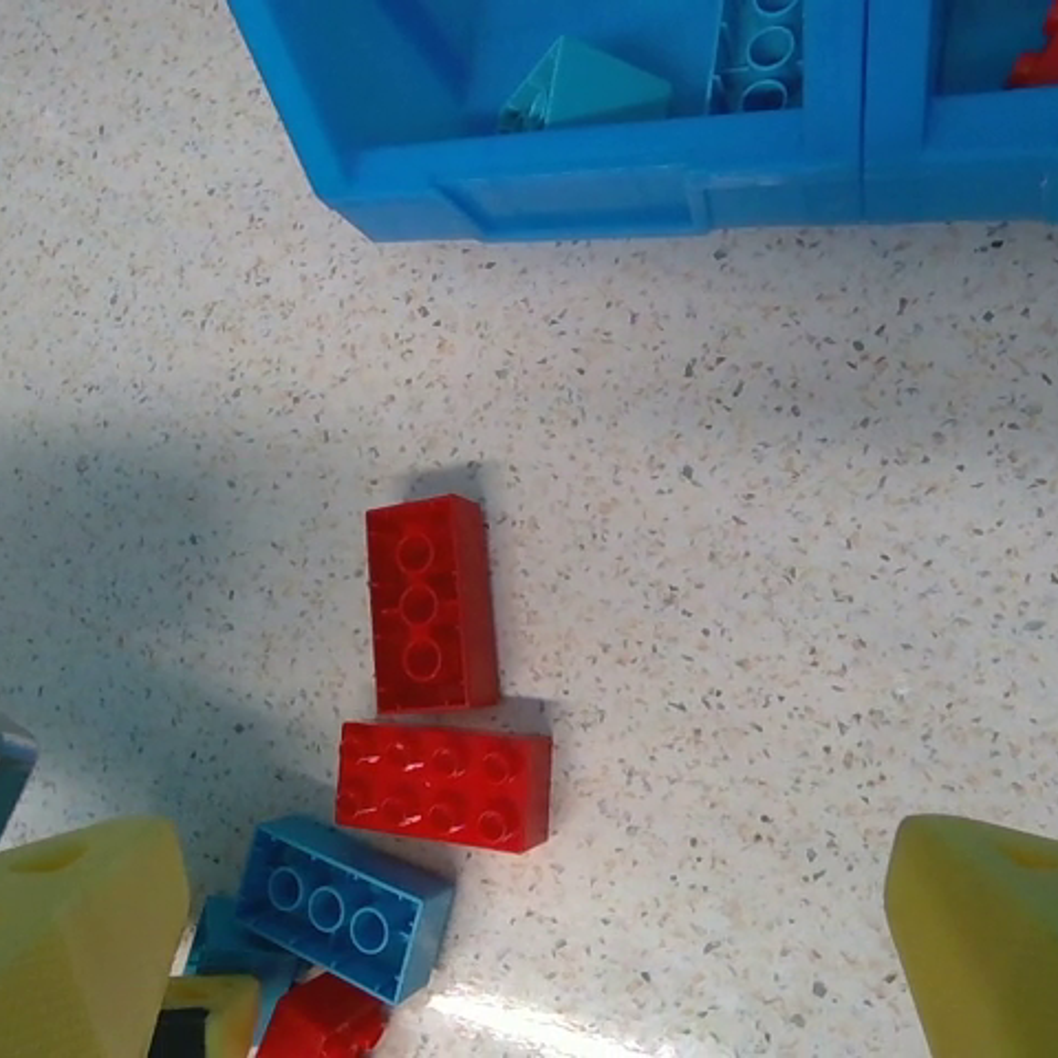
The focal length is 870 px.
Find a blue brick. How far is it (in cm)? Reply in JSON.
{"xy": [358, 913], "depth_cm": 25.5}
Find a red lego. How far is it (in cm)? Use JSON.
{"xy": [441, 783], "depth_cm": 25.3}
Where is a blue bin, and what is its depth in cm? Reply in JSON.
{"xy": [389, 89], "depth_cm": 26.0}
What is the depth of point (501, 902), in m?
0.261
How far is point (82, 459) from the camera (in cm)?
35.8
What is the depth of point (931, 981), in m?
0.085
